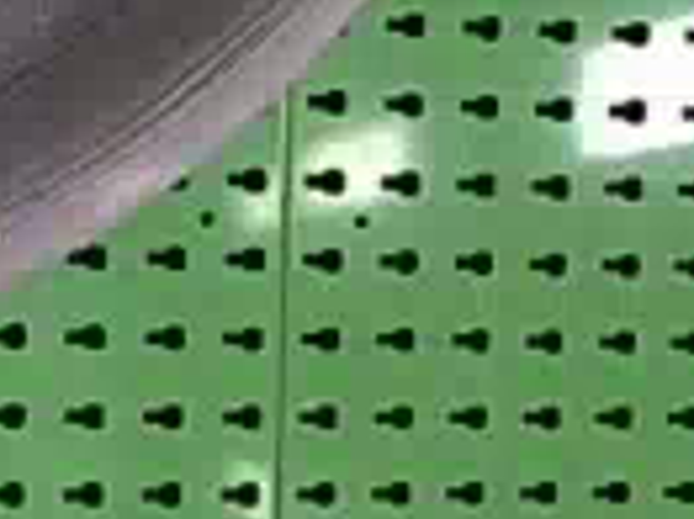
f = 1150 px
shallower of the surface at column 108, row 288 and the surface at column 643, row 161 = The surface at column 108, row 288
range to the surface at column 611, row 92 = 80.7 centimetres
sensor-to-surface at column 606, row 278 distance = 80.7 centimetres
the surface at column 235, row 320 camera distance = 73.1 centimetres
